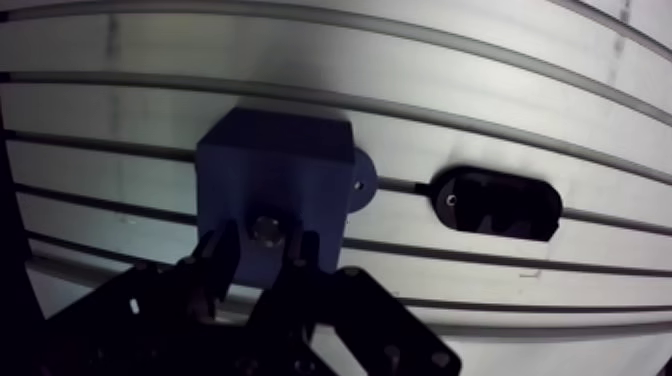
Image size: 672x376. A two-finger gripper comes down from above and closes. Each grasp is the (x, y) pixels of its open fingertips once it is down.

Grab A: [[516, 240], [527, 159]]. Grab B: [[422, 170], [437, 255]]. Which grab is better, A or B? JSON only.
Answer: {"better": "A", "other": "slips"}

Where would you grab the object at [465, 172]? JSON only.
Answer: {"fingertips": [[503, 246], [527, 154]]}

